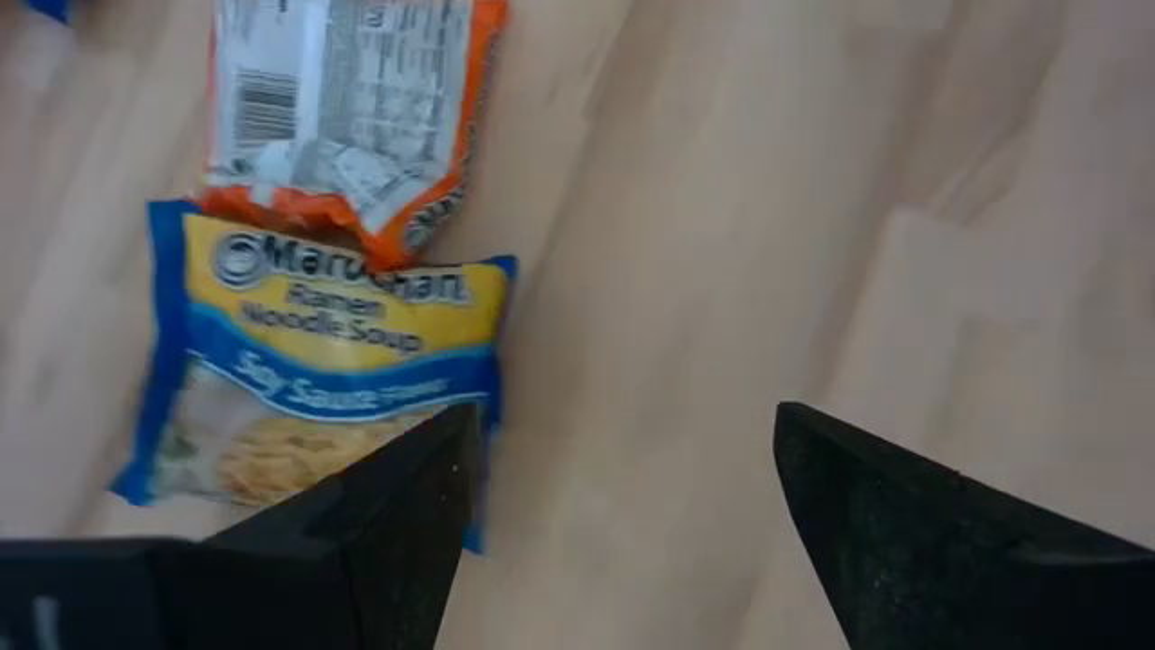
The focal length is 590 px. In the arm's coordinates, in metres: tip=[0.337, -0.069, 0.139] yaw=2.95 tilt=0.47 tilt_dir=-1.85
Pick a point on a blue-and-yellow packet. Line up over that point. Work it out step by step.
Blue-and-yellow packet: at (318, 351)
Going straight down, the gripper lands at: (591, 413)
Gap right in the image ~ -0.102 m
Gap up in the image ~ 0.024 m
Image right, in the arm's axes = (cos(yaw), sin(yaw)) = (cos(2.95), sin(2.95)) = (-0.982, 0.190)
Image up, in the arm's axes = (-sin(yaw), cos(yaw)) = (-0.190, -0.982)
Move = gap right * image right + gap up * image up = -0.102 * (-0.982, 0.190) + 0.024 * (-0.190, -0.982) = (0.096, -0.043) m
New position = tip + move = (0.337, -0.069) + (0.096, -0.043) = (0.433, -0.112) m
Distance to move = sqrt(0.096**2 + (-0.043)**2) = 0.105 m
Already lined up (within 0.02 m)? 0.105 >= 0.02, so no
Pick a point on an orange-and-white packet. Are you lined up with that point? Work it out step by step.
Orange-and-white packet: at (347, 74)
Going straight down, the gripper lands at: (591, 413)
Gap right in the image ~ -0.096 m
Gap up in the image ~ 0.130 m
Image right, in the arm's axes = (cos(yaw), sin(yaw)) = (cos(2.95), sin(2.95)) = (-0.982, 0.190)
Image up, in the arm's axes = (-sin(yaw), cos(yaw)) = (-0.190, -0.982)
Move = gap right * image right + gap up * image up = -0.096 * (-0.982, 0.190) + 0.130 * (-0.190, -0.982) = (0.070, -0.146) m
New position = tip + move = (0.337, -0.069) + (0.070, -0.146) = (0.407, -0.215) m
Distance to move = sqrt(0.070**2 + (-0.146)**2) = 0.162 m
Lined up (within 0.02 m)? 0.162 >= 0.02, so no
